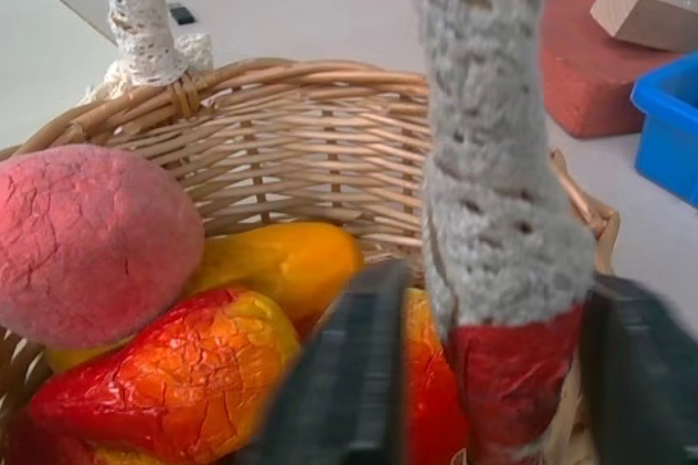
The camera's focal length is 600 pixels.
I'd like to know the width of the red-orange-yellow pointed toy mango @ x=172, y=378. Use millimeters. 40mm.
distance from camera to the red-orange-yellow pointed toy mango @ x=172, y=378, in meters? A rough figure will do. 0.15m.
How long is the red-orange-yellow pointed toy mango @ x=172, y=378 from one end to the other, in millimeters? 59mm.
